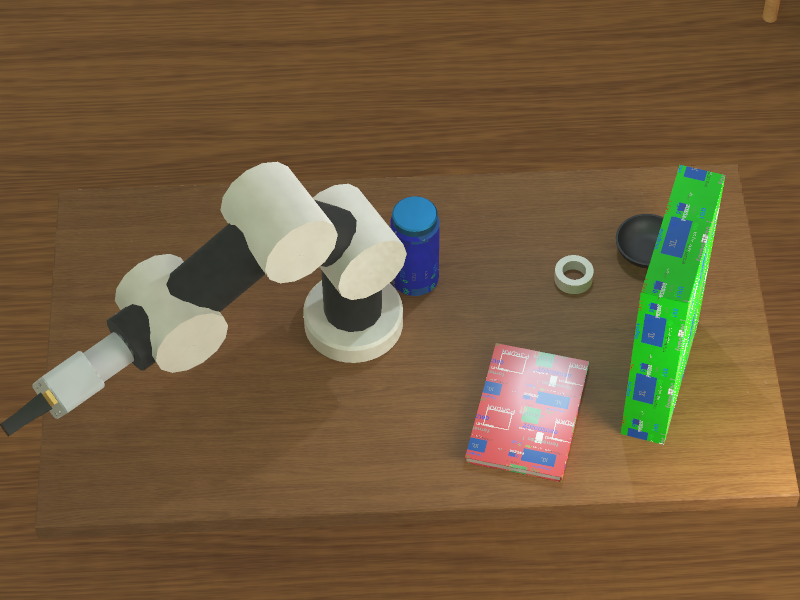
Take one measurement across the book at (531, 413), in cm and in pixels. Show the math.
Real size ≈ 12.4 cm
Endpoints: (480, 401), (574, 423)
Size in pixels = √((574 - 480)² + (423 - 401)²) = 97 px
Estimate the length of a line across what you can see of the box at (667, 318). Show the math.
Real size ≈ 35.9 cm
Endpoints: (645, 439), (695, 168)
Size in pixels = √((695 - 645)² + (439 - 168)²) = 276 px
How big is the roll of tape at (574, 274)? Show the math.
Real size ≈ 4.9 cm
Endpoints: (555, 272), (592, 276)
Size in pixels = √((592 - 555)² + (276 - 272)²) = 37 px
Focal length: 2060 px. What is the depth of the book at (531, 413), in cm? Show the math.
Distance = focal length · real size / size in pixels = 2060 · 12.4 / 97 = 263.3 cm
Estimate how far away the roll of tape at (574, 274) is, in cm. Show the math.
Distance = focal length · real size / size in pixels = 2060 · 4.9 / 37 = 272.8 cm
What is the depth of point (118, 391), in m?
2.671
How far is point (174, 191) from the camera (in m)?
2.871
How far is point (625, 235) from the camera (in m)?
2.803
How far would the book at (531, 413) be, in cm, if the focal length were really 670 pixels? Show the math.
Distance = focal length · real size / size in pixels = 670 · 12.4 / 97 = 85.6 cm
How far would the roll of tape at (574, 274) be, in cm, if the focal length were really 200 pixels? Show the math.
Distance = focal length · real size / size in pixels = 200 · 4.9 / 37 = 26.5 cm
